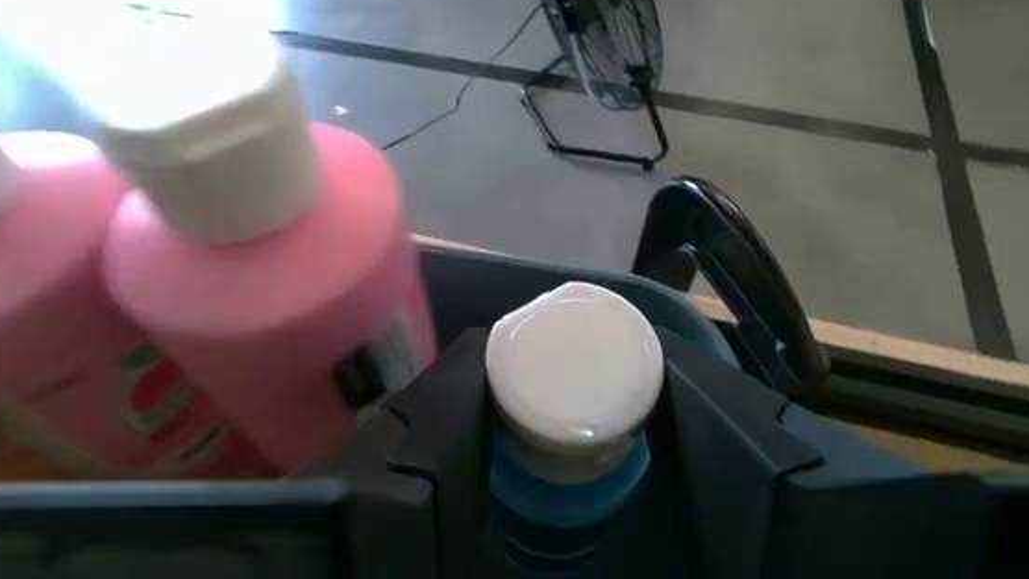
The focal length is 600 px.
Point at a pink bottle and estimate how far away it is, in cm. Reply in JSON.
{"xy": [260, 271], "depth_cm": 9.3}
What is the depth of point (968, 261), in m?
1.337
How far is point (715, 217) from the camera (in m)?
0.226
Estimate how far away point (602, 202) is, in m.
1.419
